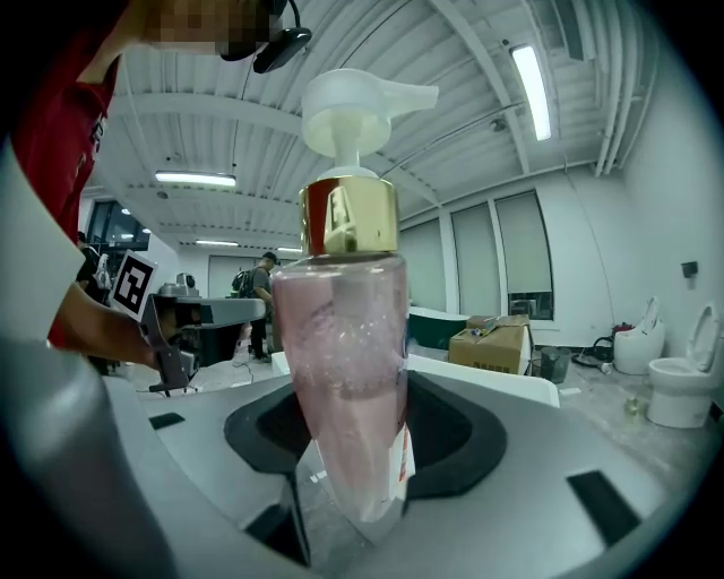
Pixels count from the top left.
Identify whichever of the surface at (222, 235) and the surface at (256, 167) lies farther from the camera.
Answer:
The surface at (222, 235)
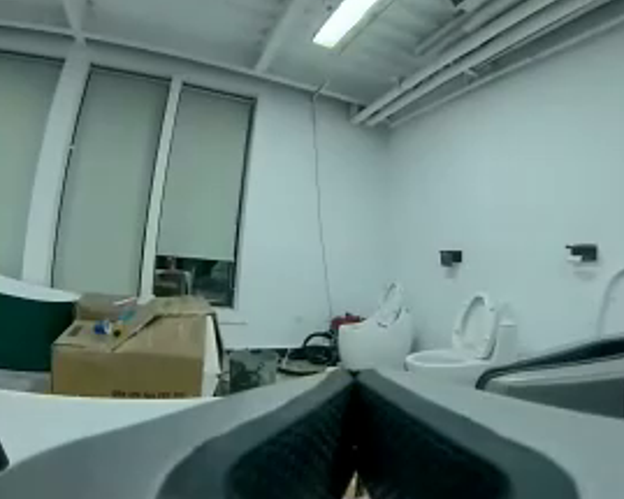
Identify whichever of the surface at (233, 372) and the surface at (502, 237) lies farther from the camera.
Answer:
The surface at (502, 237)
